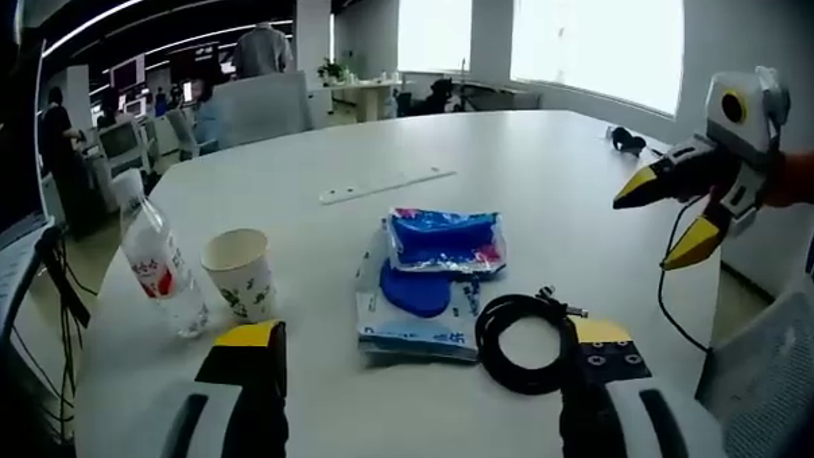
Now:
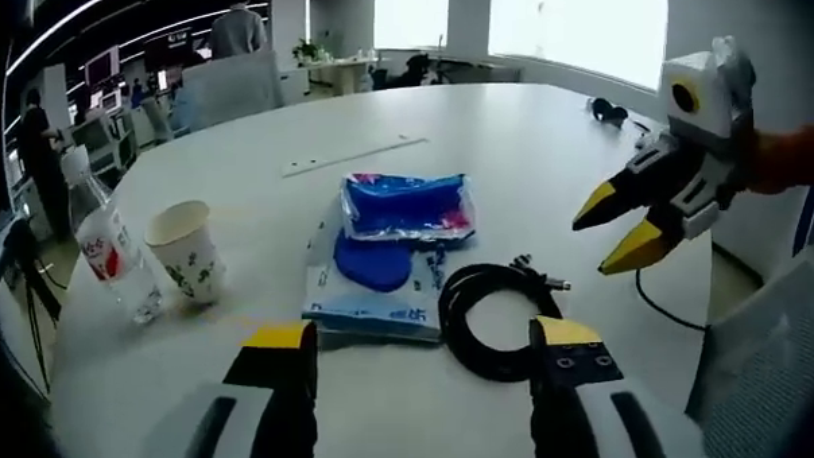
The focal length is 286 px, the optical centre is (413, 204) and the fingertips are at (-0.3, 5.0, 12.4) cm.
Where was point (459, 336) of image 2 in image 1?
[493, 356]
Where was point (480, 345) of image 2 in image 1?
[511, 364]
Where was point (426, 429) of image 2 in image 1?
[465, 434]
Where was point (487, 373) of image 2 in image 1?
[518, 388]
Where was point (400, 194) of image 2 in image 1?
[441, 230]
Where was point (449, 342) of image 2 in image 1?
[484, 362]
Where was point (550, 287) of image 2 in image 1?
[570, 314]
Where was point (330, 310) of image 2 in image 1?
[382, 333]
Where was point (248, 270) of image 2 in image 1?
[298, 293]
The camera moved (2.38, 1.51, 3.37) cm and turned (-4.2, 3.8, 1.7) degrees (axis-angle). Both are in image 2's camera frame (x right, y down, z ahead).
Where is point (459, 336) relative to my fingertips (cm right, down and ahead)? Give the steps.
Match in image 1: (493, 356)
Lens distortion: too large to triangulate
Depth by eye: about 19.0 cm
Right of the camera: about 3.3 cm
Down from the camera: about 9.6 cm
From the fingertips = (right, down, depth) - fingertips = (3.3, 9.6, 19.0) - (-0.3, 5.0, 12.4) = (3.6, 4.6, 6.6) cm
Is that point where the fingertips would close? no
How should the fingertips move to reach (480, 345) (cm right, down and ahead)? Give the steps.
Match in image 1: (511, 364)
Lens distortion: too large to triangulate
Depth by eye: about 18.4 cm
Right of the camera: about 4.8 cm
Down from the camera: about 10.2 cm
From the fingertips = (right, down, depth) - fingertips = (4.8, 10.2, 18.4) - (-0.3, 5.0, 12.4) = (5.1, 5.2, 6.0) cm
Is that point where the fingertips would close? no
